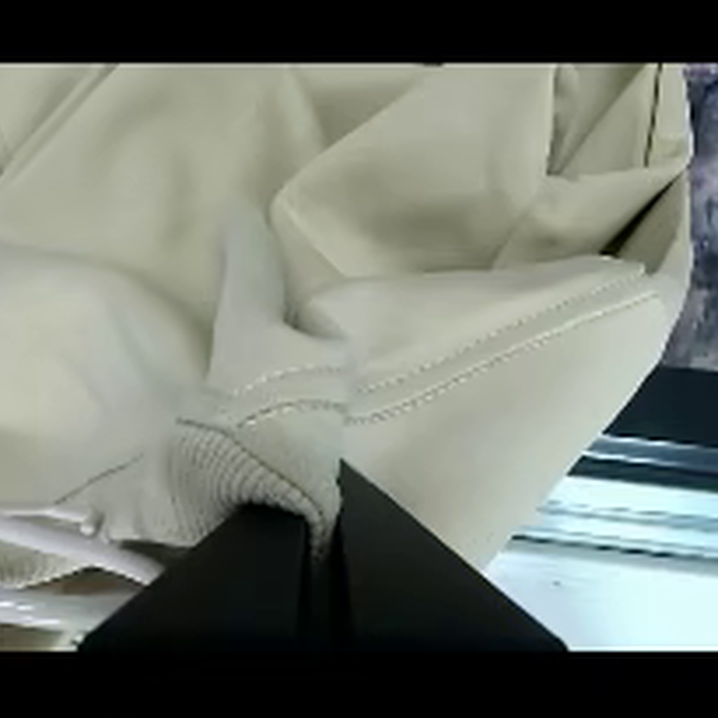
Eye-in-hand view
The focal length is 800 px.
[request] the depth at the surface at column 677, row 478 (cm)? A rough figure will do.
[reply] Around 43 centimetres.
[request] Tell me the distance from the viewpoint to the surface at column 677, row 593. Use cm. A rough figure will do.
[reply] The camera is 45 centimetres from the surface at column 677, row 593.
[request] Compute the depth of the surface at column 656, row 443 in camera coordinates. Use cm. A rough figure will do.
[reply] About 43 centimetres.
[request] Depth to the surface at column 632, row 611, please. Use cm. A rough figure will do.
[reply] I'd say 45 centimetres.
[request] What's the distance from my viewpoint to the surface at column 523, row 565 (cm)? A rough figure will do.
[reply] It's 45 centimetres away.
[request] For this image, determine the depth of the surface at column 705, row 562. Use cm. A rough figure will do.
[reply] 44 centimetres.
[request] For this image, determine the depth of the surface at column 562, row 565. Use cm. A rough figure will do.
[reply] I'd estimate 45 centimetres.
